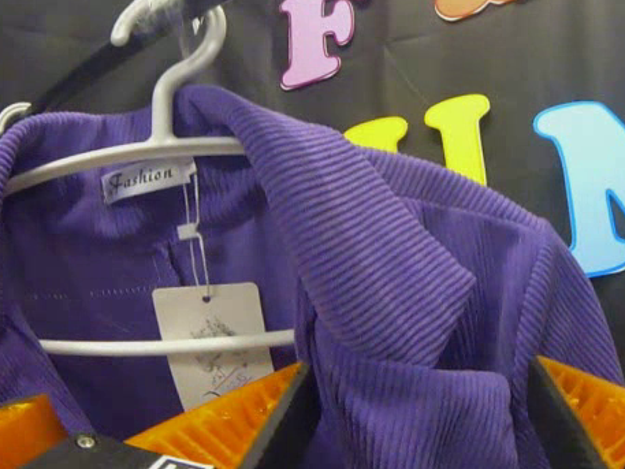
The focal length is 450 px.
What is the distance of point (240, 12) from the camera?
47.60 inches

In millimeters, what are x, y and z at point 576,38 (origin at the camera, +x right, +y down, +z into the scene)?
(441, -376, 582)

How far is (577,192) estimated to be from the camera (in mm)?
554

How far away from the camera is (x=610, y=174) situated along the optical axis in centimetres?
52.4

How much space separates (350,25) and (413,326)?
3.164 ft

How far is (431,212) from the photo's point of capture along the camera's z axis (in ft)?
0.596

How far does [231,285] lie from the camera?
0.653 feet

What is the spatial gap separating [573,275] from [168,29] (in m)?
0.240

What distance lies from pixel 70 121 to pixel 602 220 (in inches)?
24.71

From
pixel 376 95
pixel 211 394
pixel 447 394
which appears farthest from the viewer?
pixel 376 95

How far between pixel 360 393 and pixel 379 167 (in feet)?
0.344

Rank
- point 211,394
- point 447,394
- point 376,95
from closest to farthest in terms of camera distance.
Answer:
point 447,394, point 211,394, point 376,95

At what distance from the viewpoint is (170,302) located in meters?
0.192

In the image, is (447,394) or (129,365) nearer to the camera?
(447,394)

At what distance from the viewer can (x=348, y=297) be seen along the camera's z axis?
15.6cm

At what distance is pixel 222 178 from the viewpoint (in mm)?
195

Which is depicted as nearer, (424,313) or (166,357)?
(424,313)

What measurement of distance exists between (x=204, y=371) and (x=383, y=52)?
85.4cm

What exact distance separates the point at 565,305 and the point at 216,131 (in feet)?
0.610

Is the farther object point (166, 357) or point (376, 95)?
point (376, 95)

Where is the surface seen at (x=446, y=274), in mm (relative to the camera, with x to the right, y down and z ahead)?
(52, 19, 167)

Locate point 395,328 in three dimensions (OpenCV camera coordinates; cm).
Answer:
(2.9, 4.0, 15.6)

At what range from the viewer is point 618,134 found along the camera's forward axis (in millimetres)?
518
